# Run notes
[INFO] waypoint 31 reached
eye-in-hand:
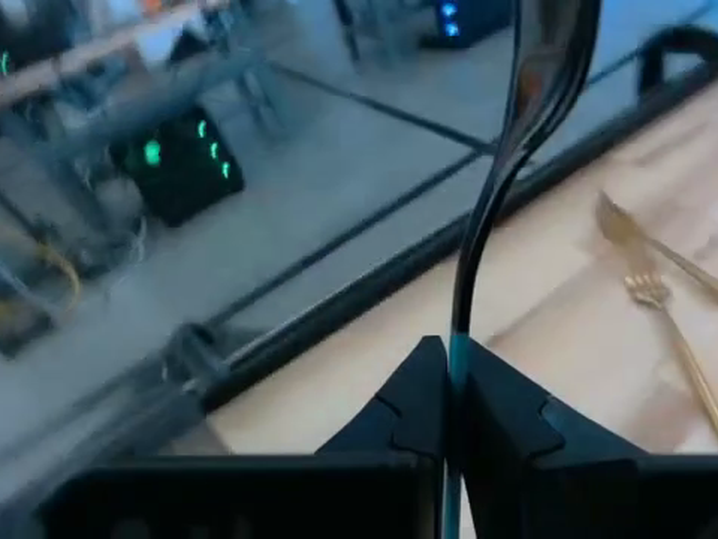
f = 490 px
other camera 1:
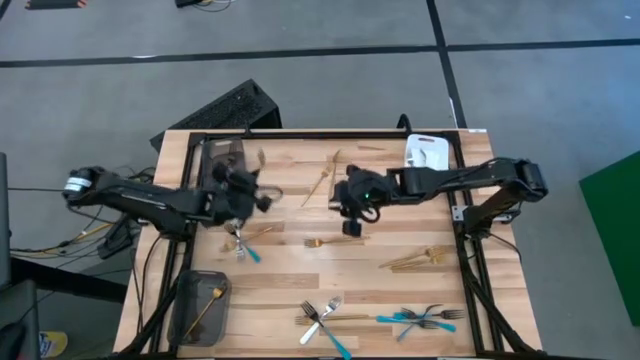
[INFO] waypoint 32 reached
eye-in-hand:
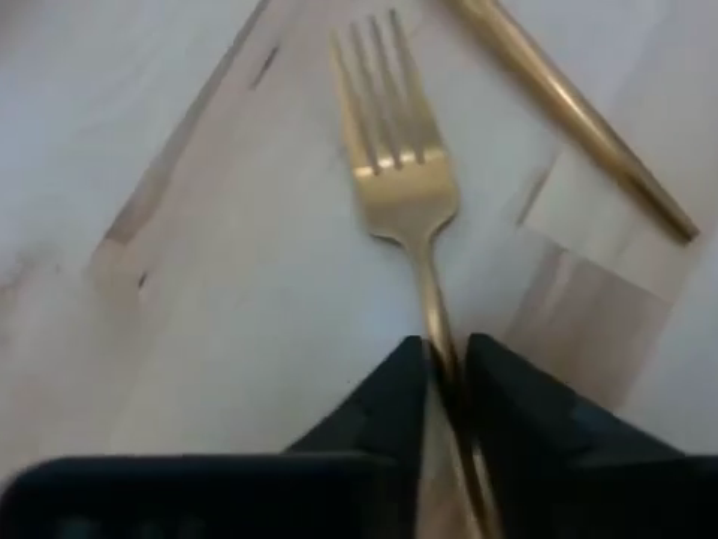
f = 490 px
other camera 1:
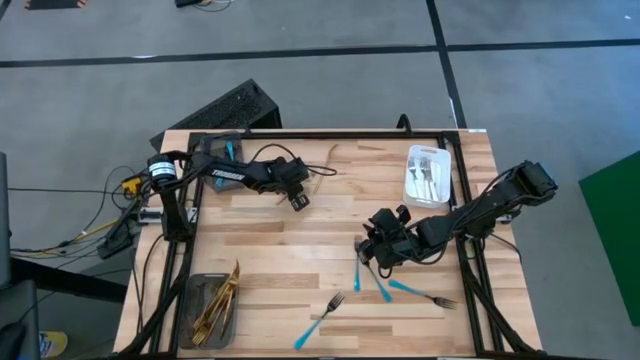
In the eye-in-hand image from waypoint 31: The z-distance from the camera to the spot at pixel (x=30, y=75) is 233.7 centimeters.
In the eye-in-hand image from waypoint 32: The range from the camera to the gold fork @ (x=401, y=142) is 10.1 centimeters.
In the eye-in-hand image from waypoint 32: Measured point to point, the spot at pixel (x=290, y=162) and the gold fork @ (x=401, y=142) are 2.6 centimeters apart.
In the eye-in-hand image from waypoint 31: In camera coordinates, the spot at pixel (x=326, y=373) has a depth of 38.0 centimeters.
